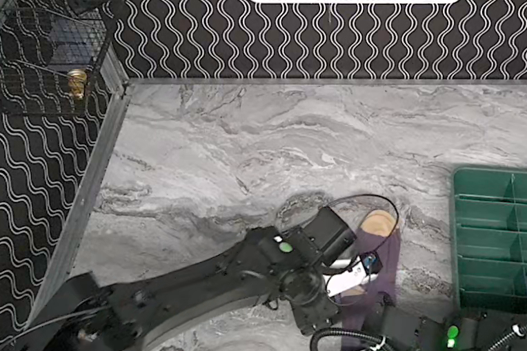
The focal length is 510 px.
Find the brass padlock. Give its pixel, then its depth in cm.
(76, 76), 83.7 cm
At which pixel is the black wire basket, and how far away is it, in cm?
(43, 49), 94.8 cm
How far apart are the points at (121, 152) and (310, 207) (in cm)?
43.3
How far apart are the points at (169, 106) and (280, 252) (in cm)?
69.4
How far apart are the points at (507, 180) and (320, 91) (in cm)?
48.0
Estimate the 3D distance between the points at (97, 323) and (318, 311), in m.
0.340
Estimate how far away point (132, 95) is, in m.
1.221
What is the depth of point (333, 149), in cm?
110.7
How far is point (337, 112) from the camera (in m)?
1.175
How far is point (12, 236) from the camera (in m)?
0.871
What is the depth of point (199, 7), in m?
1.110
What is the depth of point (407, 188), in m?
1.048
